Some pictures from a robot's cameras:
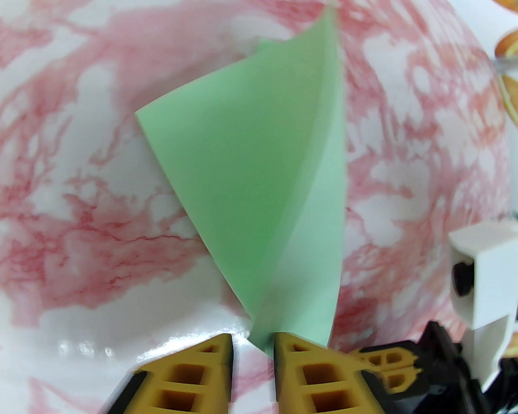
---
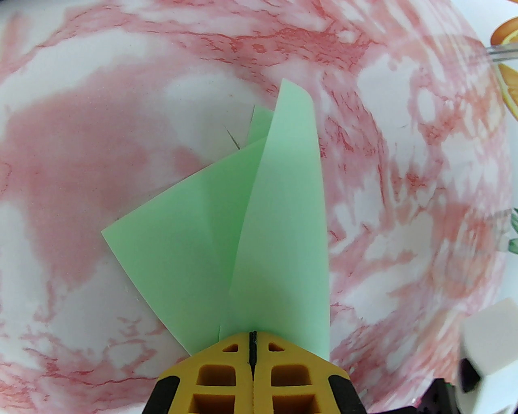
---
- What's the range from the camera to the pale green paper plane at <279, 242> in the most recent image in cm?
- 9.4 cm
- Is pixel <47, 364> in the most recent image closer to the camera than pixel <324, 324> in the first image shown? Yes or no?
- Yes
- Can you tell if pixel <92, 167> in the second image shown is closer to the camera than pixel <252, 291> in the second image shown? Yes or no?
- Yes
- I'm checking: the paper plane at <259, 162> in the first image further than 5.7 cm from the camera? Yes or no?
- Yes
